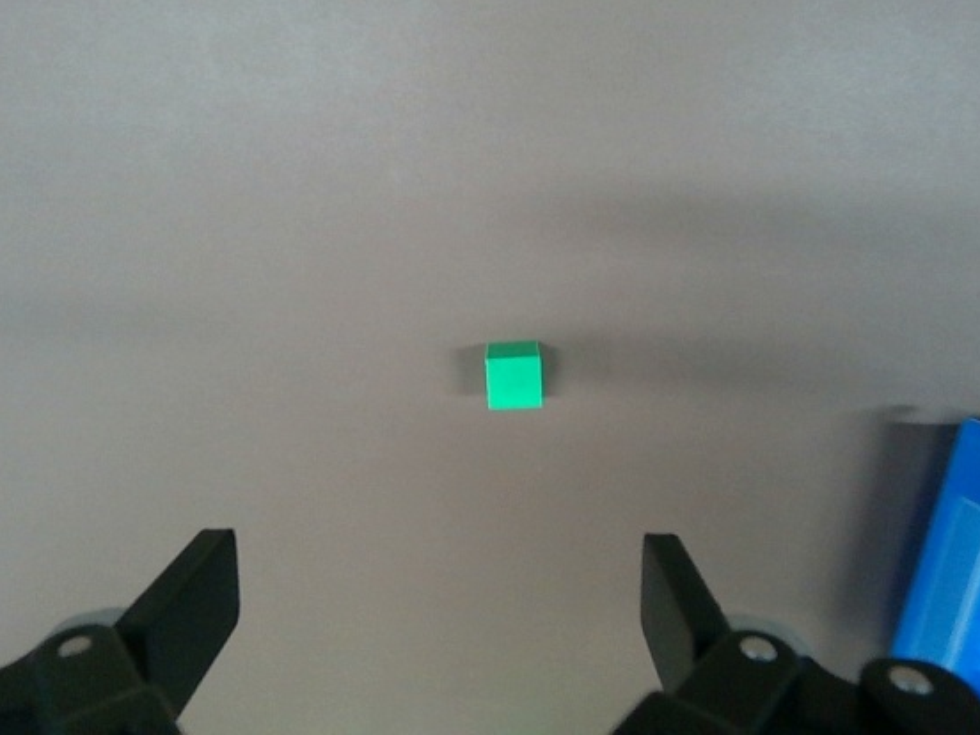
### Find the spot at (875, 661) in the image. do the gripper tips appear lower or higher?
higher

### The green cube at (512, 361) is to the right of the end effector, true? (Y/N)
Y

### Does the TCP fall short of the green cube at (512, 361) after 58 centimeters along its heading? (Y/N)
N

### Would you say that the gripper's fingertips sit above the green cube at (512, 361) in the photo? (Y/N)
N

